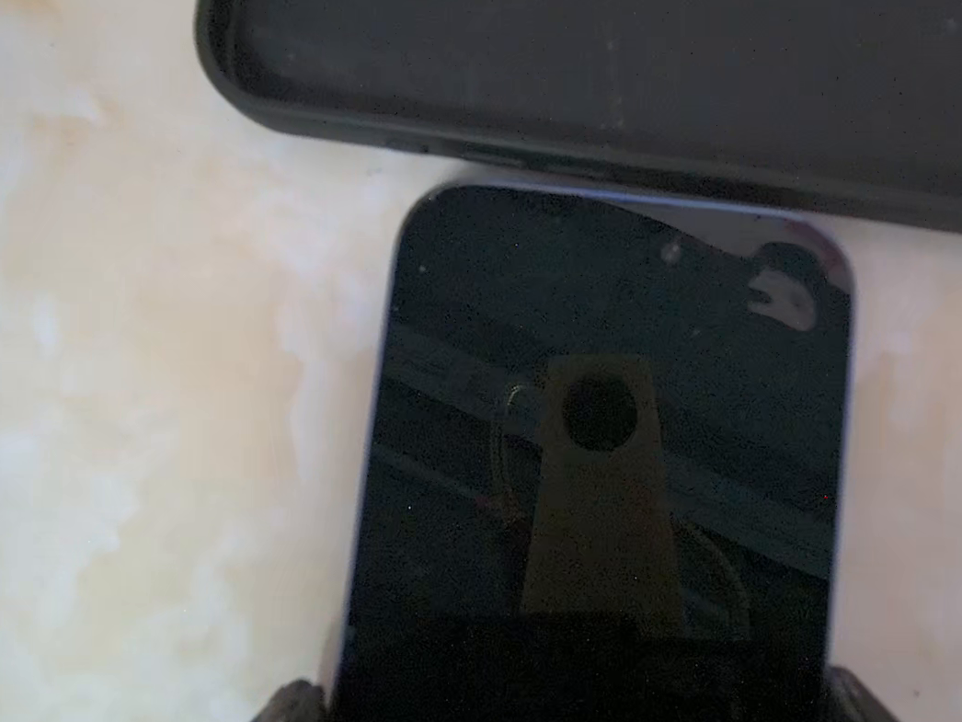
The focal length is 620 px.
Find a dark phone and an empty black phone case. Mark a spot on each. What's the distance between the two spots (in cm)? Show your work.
Dark phone: pixel (599, 499), depth ~ 9.1 cm
Empty black phone case: pixel (663, 21), depth ~ 10.4 cm
Difference in the image plane ~ 7.3 cm
Depth difference = 10.4 - 9.1 = 1.3 cm
Distance = sqrt(difference in the image plane**2 + depth difference**2) = sqrt(7.3**2 + 1.3**2) = 7.4 cm
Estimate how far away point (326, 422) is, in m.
0.103
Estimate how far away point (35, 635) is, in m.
0.099
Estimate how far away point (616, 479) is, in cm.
9.1
